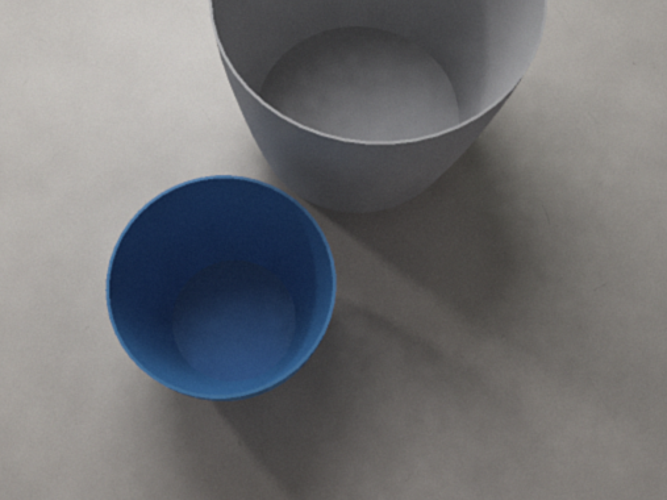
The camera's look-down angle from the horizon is 72 deg.
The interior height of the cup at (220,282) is 3 inches.
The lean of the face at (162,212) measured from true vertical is 4 deg.
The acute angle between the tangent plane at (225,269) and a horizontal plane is 1 deg.
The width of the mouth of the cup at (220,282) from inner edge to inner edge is 4 inches.
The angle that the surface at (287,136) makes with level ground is 86 deg.
